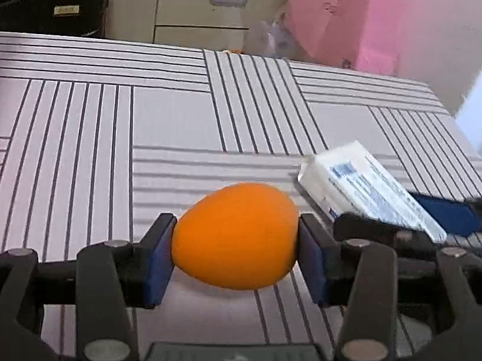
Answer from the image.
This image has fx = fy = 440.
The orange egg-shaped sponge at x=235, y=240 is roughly 1.6 inches across.
